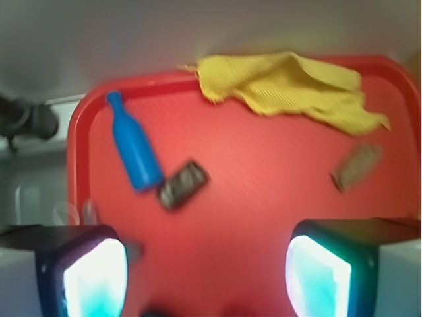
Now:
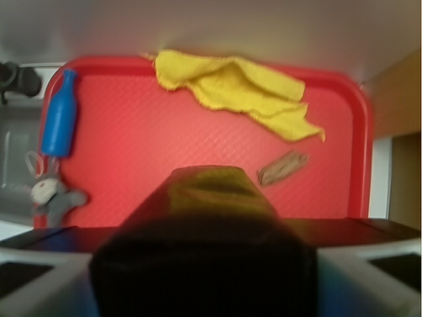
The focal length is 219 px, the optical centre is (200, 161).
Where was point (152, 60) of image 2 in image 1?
[193, 71]
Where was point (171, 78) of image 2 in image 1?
[219, 88]
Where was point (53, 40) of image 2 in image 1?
[74, 65]
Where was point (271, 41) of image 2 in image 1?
[325, 30]
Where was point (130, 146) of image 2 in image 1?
hidden
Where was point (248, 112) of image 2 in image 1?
[307, 111]
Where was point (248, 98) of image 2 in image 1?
[304, 95]
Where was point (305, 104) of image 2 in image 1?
[361, 93]
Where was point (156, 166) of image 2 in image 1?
[217, 192]
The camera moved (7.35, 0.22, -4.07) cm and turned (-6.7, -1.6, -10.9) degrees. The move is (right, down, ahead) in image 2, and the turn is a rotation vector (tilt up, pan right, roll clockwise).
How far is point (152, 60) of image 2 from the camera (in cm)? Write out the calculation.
Same point in image 1: (193, 71)
Lens distortion: small
Without the rotation = (193, 71) rotated by (6.7, 1.6, 10.9) degrees = (220, 40)
Disparity in x = 220 − 152 = 68 px
Pixels from centre = 220 − 200 = 20 px
Depth = (focal length × move right − pixels from centre × move ahead) ÷ disparity = (219 × 7.35 − 20 × (-4.07)) ÷ 68 = (1609.65 − (-81.4)) ÷ 68 = 1691.05 ÷ 68 = 24.9 cm
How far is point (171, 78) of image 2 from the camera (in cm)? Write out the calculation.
Same point in image 1: (219, 88)
Lens distortion: small
Without the rotation = (219, 88) rotated by (6.7, 1.6, 10.9) degrees = (243, 64)
Disparity in x = 243 − 171 = 72 px
Pixels from centre = 243 − 200 = 43 px
Depth = (focal length × move right − pixels from centre × move ahead) ÷ disparity = (219 × 7.35 − 43 × (-4.07)) ÷ 72 = (1609.65 − (-175.01)) ÷ 72 = 1784.66 ÷ 72 = 24.8 cm
